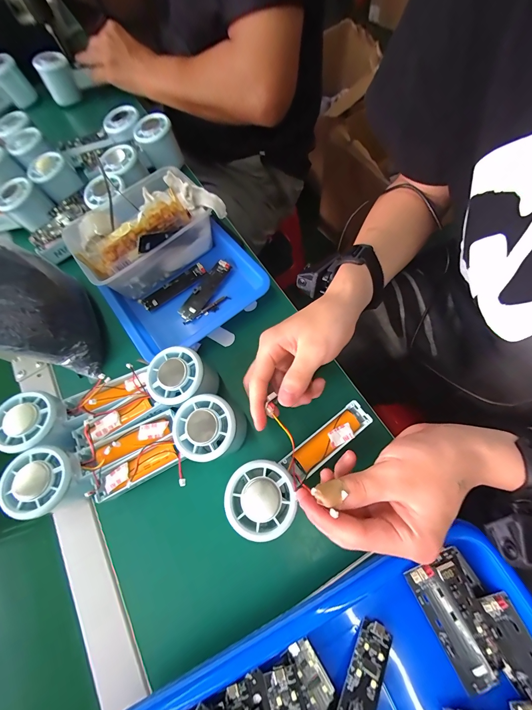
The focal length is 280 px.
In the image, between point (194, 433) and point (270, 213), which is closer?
point (194, 433)

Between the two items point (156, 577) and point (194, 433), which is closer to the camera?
point (194, 433)

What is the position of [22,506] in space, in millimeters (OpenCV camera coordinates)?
(-207, 128, 236)

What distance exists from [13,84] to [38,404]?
27.24 inches

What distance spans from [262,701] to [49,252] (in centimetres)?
52.1

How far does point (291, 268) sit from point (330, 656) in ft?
3.320

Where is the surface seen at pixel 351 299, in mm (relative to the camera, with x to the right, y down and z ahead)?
(81, -52, 264)

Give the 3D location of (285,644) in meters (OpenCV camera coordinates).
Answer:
(0.014, 0.207, 0.199)

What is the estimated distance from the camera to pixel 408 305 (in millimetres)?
379

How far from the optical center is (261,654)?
7.78 inches

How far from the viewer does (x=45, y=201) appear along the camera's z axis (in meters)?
0.410

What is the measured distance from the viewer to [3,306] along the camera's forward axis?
25.4cm

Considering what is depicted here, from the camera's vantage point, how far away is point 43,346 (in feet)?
0.926

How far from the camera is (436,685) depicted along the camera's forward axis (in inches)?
7.99

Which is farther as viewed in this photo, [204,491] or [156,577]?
[204,491]

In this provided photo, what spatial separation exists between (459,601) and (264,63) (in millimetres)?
619

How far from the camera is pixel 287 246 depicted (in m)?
0.994

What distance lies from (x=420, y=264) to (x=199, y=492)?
1.411 feet

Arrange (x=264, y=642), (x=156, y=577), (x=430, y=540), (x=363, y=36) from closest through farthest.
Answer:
1. (x=430, y=540)
2. (x=264, y=642)
3. (x=156, y=577)
4. (x=363, y=36)

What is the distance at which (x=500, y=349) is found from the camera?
0.328m

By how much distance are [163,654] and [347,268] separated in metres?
0.409

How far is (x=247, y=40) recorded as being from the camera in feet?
1.195

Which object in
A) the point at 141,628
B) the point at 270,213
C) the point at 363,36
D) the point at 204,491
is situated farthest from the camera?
the point at 363,36
